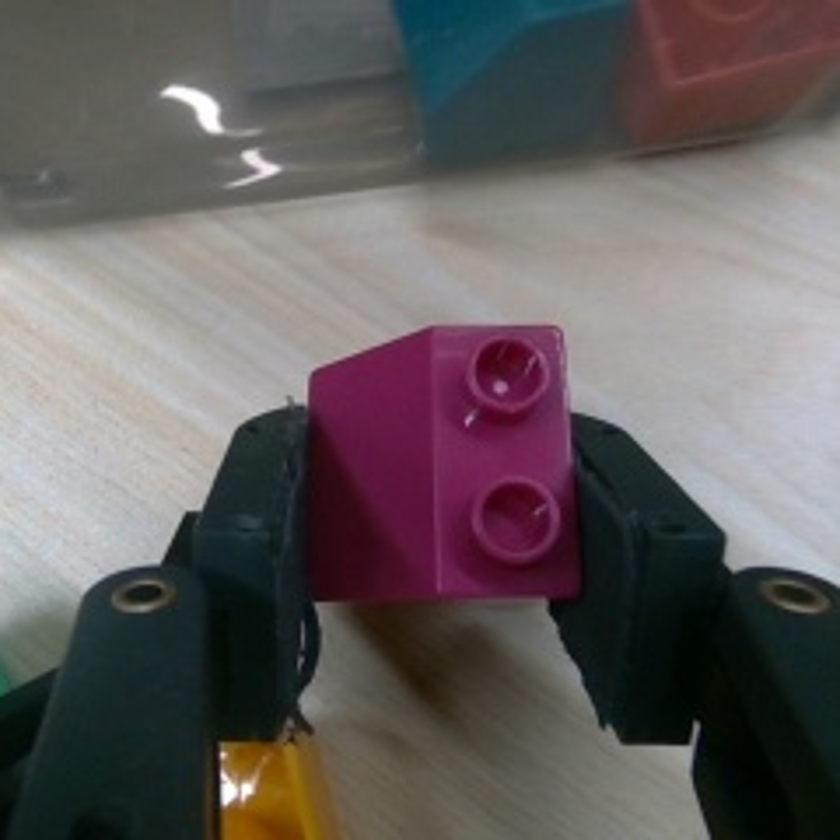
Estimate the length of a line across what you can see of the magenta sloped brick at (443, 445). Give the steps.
Physical span ≈ 2.9 cm
Edges: (441, 327), (446, 596)
Apparent span = √((446 - 441)² + (596 - 327)²) = 269 px
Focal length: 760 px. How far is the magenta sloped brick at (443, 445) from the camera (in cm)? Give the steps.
Distance from the camera = focal length · physical span / apparent span = 760 · 2.9 / 269 = 8.2 cm
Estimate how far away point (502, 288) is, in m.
0.14
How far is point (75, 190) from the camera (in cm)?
14.6
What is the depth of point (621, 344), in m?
0.13
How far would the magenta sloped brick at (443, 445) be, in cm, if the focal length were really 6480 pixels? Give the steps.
Distance from the camera = focal length · physical span / apparent span = 6480 · 2.9 / 269 = 69.9 cm
